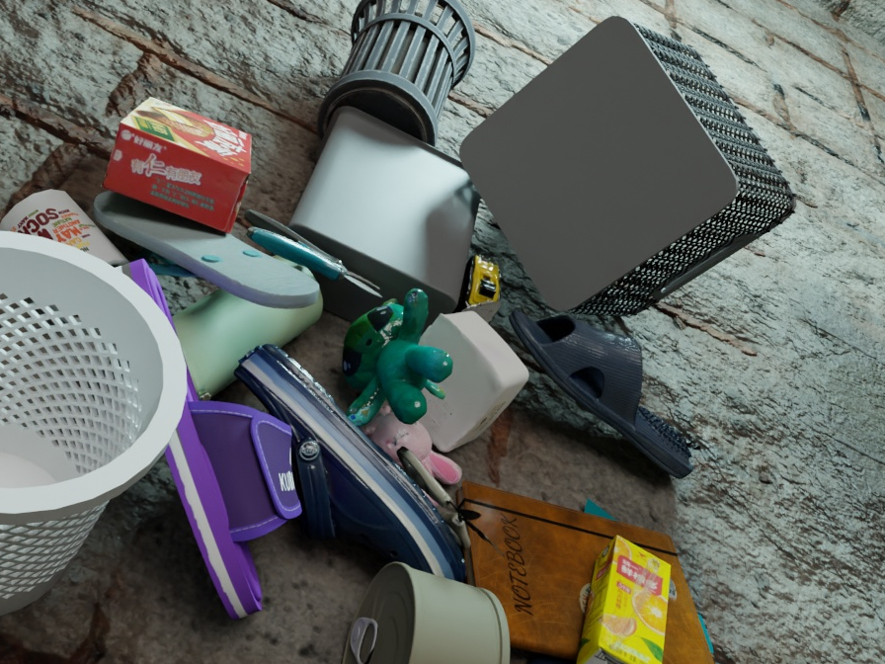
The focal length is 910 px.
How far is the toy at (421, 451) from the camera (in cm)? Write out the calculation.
Edge pixels: (378, 411), (457, 483)
Actual size parallel to the image plane ≈ 9.7 cm
Size in the image = √((457 - 378)² + (483 - 411)²) = 107 px
Depth = focal length × actual size / size in the image = 910 × 9.7 / 107 = 82.5 cm
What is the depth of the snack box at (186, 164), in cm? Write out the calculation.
Edge pixels: (115, 138), (245, 186)
Actual size parallel to the image plane ≈ 13.1 cm
Size in the image = √((245 - 115)² + (186 - 138)²) = 139 px
Depth = focal length × actual size / size in the image = 910 × 13.1 / 139 = 85.8 cm
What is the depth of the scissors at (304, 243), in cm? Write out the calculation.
Edge pixels: (242, 221), (380, 290)
Actual size parallel to the image plane ≈ 14.2 cm
Size in the image = √((380 - 242)² + (290 - 221)²) = 154 px
Depth = focal length × actual size / size in the image = 910 × 14.2 / 154 = 83.9 cm
